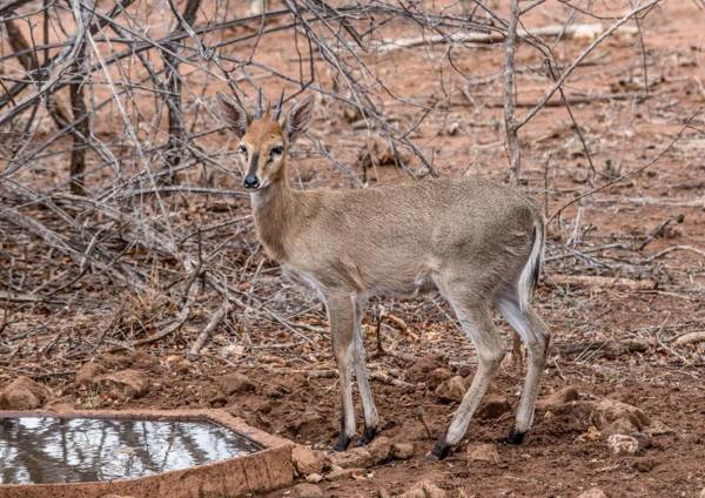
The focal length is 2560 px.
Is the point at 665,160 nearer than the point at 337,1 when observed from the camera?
No

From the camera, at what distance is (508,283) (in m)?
13.2

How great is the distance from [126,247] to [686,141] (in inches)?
383

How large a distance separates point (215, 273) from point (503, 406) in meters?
4.50

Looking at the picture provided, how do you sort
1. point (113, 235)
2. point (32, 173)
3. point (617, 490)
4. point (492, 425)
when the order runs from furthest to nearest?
point (32, 173) > point (113, 235) > point (492, 425) > point (617, 490)

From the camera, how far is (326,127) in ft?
93.9

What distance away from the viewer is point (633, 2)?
15227 mm

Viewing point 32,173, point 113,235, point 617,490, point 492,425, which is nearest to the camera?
point 617,490

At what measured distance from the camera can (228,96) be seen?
13437mm

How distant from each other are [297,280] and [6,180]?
3029 mm

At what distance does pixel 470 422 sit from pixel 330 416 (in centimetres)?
91

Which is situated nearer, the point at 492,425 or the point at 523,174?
the point at 492,425

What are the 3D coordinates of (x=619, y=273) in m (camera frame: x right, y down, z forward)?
(1.97, 0.18, 18.86)

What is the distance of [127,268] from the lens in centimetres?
1820

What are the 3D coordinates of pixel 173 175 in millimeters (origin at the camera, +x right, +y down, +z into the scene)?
(-1418, -581, 20250)

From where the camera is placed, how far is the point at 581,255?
17578 millimetres

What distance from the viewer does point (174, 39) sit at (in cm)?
1599

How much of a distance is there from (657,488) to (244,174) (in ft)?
10.0

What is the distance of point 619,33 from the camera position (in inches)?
1382

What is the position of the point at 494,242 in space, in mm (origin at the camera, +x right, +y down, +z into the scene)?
(710, -32, 12836)

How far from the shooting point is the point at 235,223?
20266 mm

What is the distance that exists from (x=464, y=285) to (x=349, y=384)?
0.79 m
